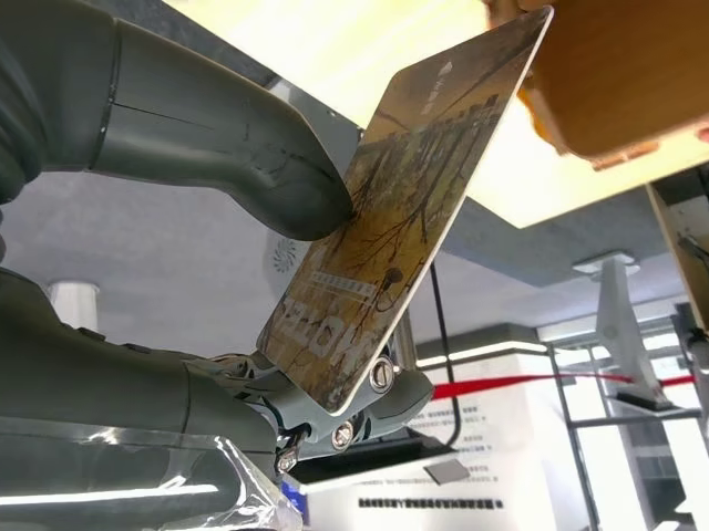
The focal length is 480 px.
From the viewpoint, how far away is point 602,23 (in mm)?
161

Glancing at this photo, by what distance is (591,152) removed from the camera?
157mm

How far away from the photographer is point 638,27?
0.154m

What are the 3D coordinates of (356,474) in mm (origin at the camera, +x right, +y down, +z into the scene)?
(2, 404, 917)

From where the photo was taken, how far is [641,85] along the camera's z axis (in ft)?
0.493

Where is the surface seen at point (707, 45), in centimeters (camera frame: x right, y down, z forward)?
(10.1, -6.3, 14.2)

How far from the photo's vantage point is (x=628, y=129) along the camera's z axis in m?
0.150

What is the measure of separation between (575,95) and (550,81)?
0.036ft

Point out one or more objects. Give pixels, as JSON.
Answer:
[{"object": "card", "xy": [403, 211]}]

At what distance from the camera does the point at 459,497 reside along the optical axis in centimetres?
451.4

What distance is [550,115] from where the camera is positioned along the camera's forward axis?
0.164m

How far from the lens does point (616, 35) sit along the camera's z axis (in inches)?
6.21
